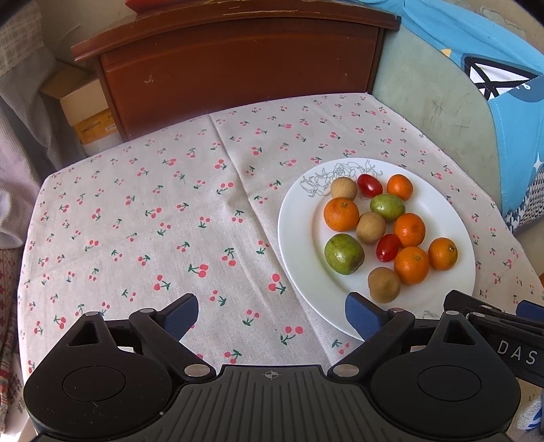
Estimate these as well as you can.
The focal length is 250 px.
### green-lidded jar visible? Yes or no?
No

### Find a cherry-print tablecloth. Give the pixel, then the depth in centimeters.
(153,211), 23.9 cm

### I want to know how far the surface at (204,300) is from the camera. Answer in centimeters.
19.4 cm

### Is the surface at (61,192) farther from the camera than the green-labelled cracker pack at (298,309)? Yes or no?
Not in frame

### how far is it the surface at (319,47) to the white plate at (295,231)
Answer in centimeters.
30.0 cm

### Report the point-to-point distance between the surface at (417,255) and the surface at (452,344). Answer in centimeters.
13.6 cm

